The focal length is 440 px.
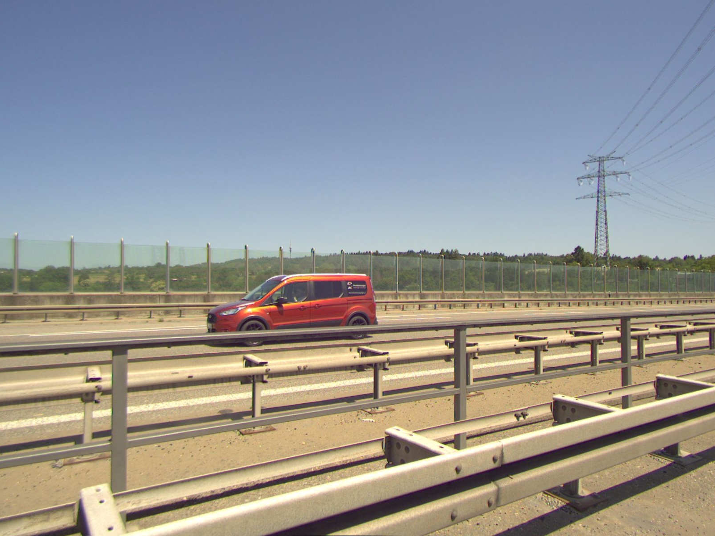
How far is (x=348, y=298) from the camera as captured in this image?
12.4 m

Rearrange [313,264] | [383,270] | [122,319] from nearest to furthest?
[383,270] < [122,319] < [313,264]

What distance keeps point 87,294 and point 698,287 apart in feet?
201

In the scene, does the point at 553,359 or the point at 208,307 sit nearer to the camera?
the point at 553,359

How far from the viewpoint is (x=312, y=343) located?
10.8m

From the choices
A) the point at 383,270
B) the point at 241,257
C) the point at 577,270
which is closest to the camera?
the point at 383,270

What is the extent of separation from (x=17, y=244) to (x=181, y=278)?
6.75 m

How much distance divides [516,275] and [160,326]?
90.8ft

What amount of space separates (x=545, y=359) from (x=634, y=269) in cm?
4380

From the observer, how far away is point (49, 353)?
30.5 ft

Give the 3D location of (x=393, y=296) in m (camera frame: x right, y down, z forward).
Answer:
(1.09, 0.83, 13.29)

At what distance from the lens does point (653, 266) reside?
46.7m

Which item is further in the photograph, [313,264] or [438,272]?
[438,272]

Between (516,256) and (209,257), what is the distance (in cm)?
2389

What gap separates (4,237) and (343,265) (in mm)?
16453

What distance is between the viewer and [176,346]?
10336mm

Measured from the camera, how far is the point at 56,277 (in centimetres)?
1913

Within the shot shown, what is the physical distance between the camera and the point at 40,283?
62.1 feet

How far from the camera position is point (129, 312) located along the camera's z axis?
2018 cm

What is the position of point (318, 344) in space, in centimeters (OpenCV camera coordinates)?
(-93, 177, 1051)

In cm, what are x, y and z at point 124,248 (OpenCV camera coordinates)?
(-1103, -88, 2055)

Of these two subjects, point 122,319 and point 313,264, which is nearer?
point 122,319

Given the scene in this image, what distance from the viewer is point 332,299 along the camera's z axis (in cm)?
1222
